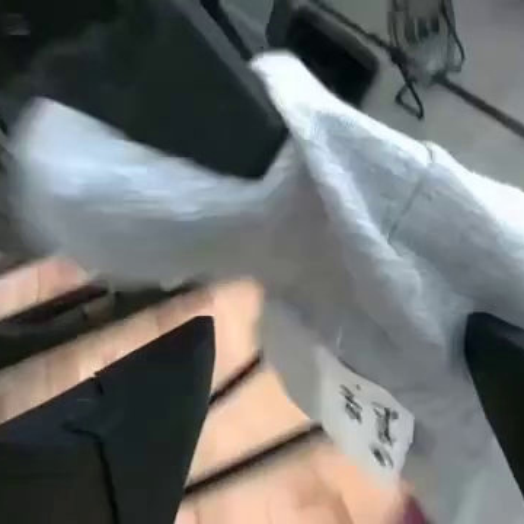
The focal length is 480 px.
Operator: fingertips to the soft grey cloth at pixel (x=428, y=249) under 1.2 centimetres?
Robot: no
